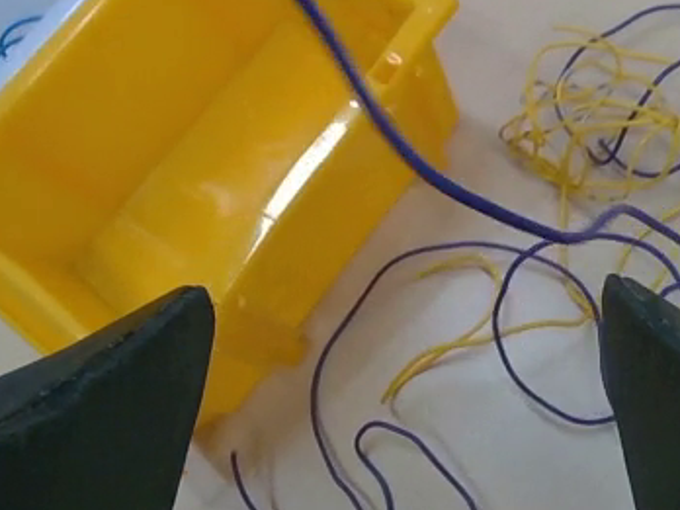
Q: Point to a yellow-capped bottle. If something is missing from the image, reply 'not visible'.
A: not visible
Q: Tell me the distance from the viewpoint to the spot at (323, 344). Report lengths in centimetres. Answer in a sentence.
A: The spot at (323, 344) is at a depth of 29.6 cm.
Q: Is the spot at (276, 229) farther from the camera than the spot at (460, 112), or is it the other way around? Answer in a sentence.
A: In terms of distance to the camera, between the spot at (276, 229) and the spot at (460, 112) the larger belongs to the spot at (460, 112).
